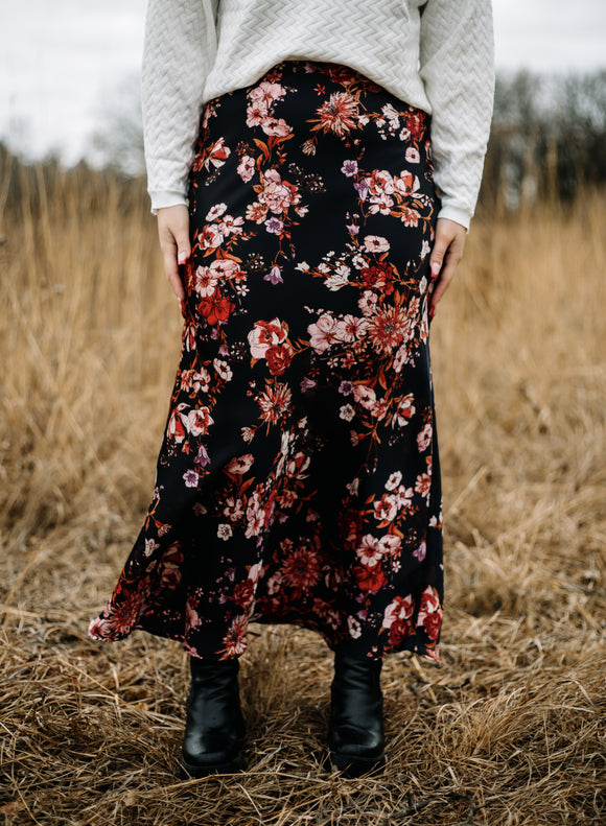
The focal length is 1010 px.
Operator: How far from the camera would you say the black ankle boot near (356,716) is? A rough figure will do.
Robot: About 1.7 metres.
Operator: Estimate the camera's range to the floral skirt near (298,383). A rough figure will do.
Robot: Close to 1.5 metres.
Operator: How long is the floral skirt near (298,383) in actual size? A rough figure will do.
Robot: It's about 0.8 metres long.
Operator: would the black ankle boot near (356,716) be more than 0.04 metres across
Robot: Yep.
